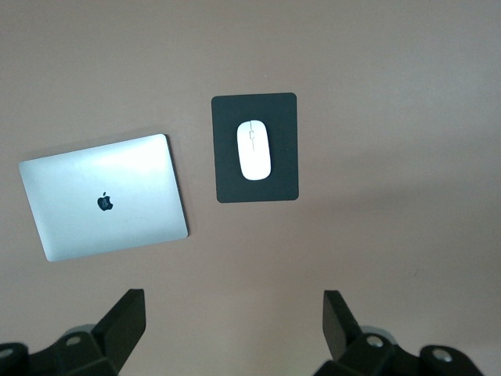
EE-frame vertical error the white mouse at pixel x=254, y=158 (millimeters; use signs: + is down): -88
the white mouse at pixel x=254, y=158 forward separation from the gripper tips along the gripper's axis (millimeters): 418
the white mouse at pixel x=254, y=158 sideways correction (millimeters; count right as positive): 13
